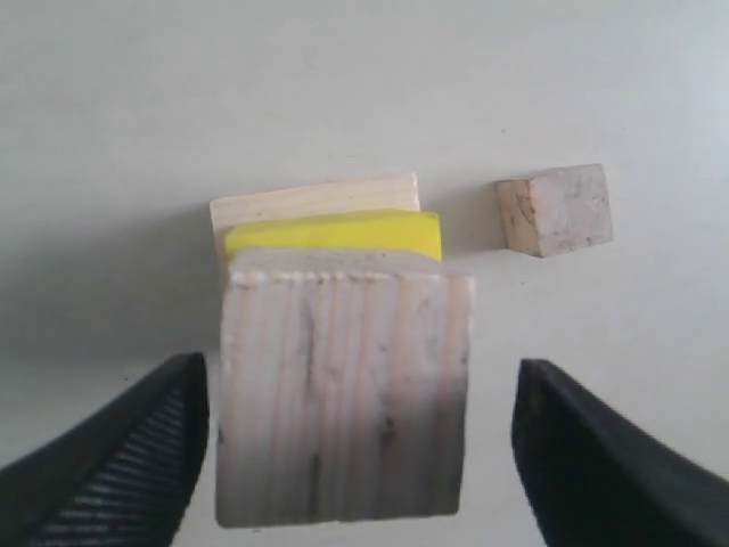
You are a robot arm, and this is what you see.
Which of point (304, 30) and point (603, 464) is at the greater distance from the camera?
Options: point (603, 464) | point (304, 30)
point (304, 30)

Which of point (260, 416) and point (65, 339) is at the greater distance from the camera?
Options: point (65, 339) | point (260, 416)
point (65, 339)

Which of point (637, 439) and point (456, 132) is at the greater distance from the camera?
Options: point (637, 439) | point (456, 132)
point (456, 132)

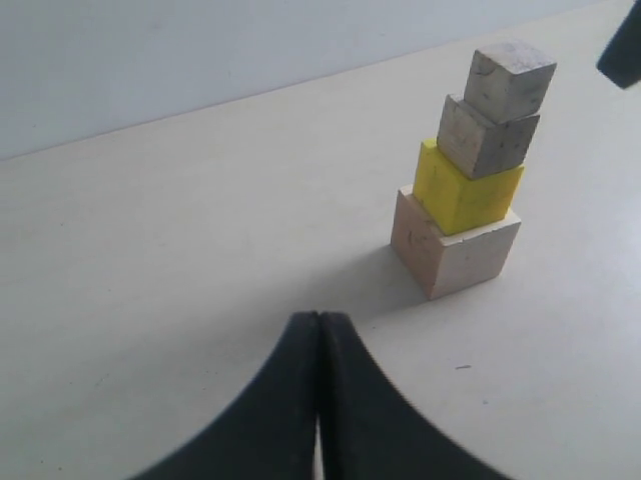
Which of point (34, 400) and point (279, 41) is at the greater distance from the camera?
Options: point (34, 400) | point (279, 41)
point (279, 41)

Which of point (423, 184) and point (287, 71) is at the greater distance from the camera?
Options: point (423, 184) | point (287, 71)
point (287, 71)

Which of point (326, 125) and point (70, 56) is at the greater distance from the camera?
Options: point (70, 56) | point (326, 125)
point (326, 125)

